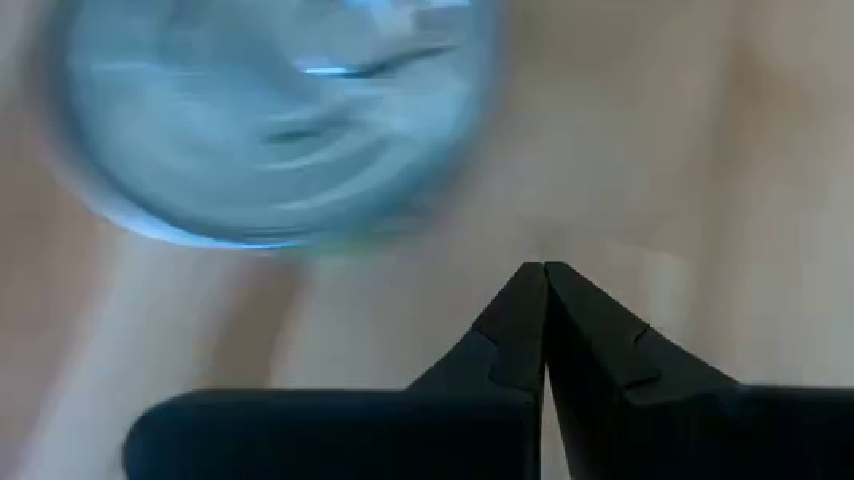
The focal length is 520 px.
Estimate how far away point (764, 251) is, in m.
0.131
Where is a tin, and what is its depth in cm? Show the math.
Pixel: (274, 75)
Edges: (46, 77), (492, 77)
Size in the image = 492 − 46 = 446 px
True size ≈ 11.0 cm
Distance from the camera = focal length × true size / size in the image = 520 × 11.0 / 446 = 12.8 cm
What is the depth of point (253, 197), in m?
0.121
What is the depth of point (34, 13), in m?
0.128
